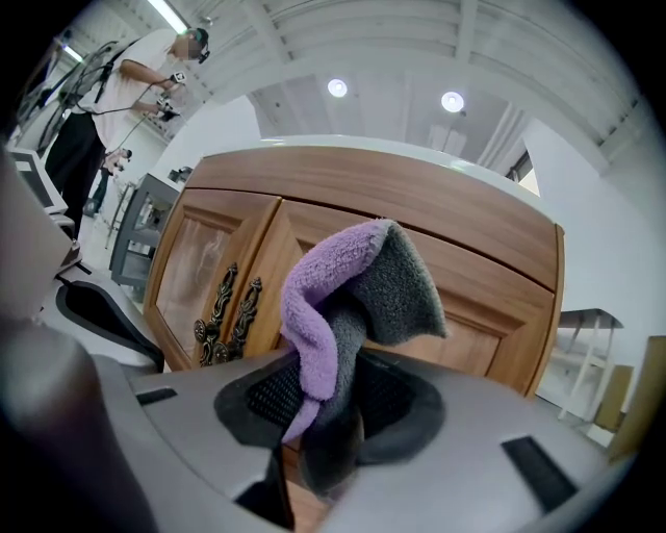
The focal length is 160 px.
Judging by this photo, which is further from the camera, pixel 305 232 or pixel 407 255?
pixel 305 232

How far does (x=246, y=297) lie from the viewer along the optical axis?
0.415 feet

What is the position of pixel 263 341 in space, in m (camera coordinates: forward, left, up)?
(0.119, 0.057, -0.060)

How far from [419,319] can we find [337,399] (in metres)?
0.066

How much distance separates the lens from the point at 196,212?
19.1cm

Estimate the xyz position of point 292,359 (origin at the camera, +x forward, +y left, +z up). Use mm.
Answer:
(73, 20, -46)

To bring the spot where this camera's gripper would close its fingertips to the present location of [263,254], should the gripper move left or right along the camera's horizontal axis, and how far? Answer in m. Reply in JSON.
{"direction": "left", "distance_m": 0.054}

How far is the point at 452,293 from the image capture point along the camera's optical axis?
3.64 inches

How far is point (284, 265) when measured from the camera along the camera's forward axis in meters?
0.126

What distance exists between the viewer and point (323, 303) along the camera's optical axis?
0.282ft

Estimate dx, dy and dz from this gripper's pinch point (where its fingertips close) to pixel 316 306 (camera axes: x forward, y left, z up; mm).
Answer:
(-24, 1, 34)

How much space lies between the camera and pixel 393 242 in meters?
0.067

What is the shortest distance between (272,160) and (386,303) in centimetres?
19.6

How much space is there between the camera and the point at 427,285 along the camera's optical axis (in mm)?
70

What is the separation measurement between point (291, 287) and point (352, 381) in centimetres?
6.6

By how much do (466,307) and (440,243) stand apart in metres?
0.050

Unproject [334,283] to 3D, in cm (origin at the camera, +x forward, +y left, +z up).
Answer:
(7.1, -0.1, -0.6)

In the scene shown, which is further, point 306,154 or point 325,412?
point 306,154

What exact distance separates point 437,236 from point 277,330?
143 mm

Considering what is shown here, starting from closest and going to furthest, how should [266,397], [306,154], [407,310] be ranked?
[266,397] → [407,310] → [306,154]

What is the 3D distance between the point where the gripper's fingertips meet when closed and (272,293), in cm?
5.7

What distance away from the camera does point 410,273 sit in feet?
0.232

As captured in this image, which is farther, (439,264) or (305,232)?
(305,232)

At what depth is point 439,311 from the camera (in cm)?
7.2

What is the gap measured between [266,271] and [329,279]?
8.1 centimetres

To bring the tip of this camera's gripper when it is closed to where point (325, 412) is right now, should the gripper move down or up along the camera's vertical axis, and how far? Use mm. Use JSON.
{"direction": "down", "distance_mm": 32}

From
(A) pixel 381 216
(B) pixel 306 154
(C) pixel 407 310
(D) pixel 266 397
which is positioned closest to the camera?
(D) pixel 266 397
